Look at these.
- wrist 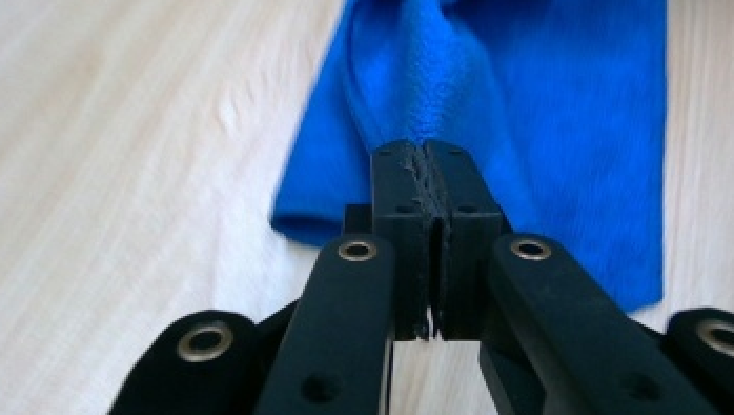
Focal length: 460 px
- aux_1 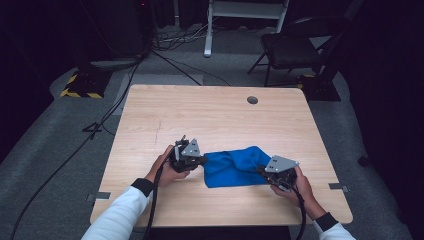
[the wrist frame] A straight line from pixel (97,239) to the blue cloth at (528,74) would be 0.174 metres long.
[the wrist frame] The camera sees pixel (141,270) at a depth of 0.159 metres.
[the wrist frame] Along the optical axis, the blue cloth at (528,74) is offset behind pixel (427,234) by 0.090 metres.
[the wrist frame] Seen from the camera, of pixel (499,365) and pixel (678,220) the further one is pixel (678,220).
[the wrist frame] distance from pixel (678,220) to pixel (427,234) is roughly 0.109 metres
